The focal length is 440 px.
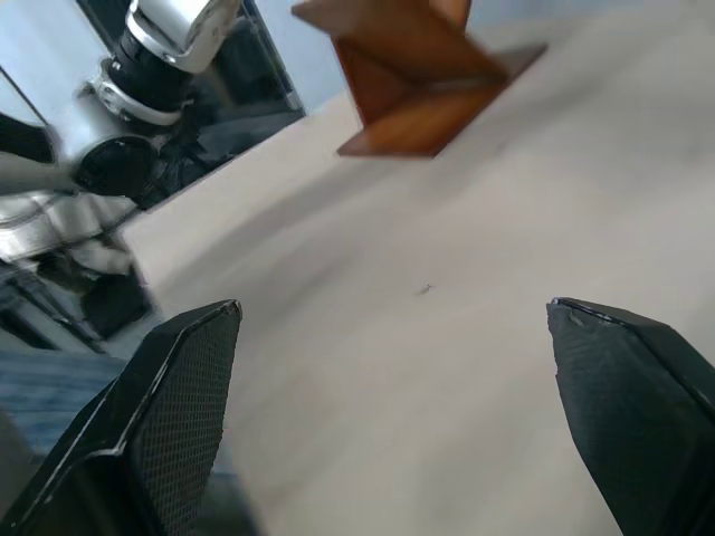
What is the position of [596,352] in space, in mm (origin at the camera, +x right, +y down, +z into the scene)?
(45, 15, 80)

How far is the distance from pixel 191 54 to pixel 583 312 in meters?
0.360

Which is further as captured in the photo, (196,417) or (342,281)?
(342,281)

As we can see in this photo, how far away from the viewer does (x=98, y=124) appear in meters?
0.362

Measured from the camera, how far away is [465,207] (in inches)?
15.45

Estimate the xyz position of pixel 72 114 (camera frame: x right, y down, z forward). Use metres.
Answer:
(-0.236, -0.133, 0.364)

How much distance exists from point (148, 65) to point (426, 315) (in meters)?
0.294

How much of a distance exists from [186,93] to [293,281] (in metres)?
0.191

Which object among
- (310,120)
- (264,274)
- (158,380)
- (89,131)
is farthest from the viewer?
(310,120)

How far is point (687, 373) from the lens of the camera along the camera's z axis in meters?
0.063

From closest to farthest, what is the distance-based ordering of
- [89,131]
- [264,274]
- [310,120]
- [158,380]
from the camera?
[158,380]
[89,131]
[264,274]
[310,120]

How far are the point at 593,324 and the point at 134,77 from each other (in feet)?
1.267

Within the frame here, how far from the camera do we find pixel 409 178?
0.475 metres

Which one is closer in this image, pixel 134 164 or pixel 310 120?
pixel 134 164

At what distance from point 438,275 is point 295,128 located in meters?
0.559

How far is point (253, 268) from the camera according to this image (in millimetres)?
454

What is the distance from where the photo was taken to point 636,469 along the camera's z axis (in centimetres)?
6.8

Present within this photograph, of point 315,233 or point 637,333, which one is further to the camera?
point 315,233

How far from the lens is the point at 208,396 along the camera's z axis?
8.0 centimetres

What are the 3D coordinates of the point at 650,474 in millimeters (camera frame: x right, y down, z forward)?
(45, 30, 65)

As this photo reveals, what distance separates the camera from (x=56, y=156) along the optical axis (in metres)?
0.364

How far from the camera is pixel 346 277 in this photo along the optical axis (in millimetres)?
379

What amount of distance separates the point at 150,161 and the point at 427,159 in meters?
0.287
